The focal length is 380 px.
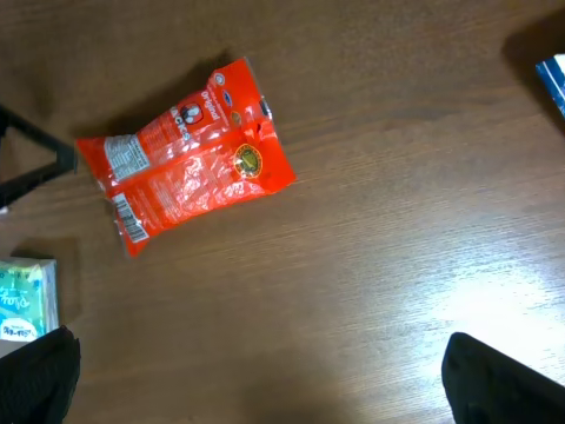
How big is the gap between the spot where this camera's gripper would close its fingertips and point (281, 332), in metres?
0.287

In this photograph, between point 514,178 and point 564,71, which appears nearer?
point 564,71

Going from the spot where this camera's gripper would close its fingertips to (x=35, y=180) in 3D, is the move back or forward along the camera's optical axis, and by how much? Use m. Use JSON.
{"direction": "forward", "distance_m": 0.143}

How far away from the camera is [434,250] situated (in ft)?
1.191

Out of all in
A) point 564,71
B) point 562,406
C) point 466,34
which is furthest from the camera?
point 466,34

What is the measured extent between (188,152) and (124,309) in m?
0.172

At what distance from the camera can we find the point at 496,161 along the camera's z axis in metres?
0.354

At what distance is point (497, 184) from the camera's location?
357mm

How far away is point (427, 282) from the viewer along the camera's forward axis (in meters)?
0.367

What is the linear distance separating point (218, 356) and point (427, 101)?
0.307m

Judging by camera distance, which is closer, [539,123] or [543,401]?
[543,401]

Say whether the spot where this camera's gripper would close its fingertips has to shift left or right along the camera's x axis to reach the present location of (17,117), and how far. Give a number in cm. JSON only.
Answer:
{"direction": "left", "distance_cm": 15.0}

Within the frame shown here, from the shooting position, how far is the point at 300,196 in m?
0.353

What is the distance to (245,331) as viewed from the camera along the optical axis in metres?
0.368

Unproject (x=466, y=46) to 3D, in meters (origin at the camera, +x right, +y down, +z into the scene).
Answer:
(0.159, -0.144, 0.340)

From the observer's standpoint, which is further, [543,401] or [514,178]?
[514,178]

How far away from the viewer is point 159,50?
1.089 ft

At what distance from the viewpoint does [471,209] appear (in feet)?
1.177

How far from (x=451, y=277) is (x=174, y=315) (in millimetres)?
265

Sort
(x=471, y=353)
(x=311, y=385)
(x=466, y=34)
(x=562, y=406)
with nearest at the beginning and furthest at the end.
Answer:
(x=562, y=406), (x=471, y=353), (x=466, y=34), (x=311, y=385)

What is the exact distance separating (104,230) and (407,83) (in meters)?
0.308

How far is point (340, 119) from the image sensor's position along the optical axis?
345 millimetres

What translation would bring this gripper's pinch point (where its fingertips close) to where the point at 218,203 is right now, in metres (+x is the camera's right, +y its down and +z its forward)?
(-0.049, -0.042, 0.229)

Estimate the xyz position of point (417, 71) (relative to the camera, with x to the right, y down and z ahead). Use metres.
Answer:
(0.118, -0.123, 0.341)

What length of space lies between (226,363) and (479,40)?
375mm

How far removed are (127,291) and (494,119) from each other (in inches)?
14.70

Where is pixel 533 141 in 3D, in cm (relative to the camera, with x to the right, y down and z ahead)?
(22.3, -6.2, 35.2)
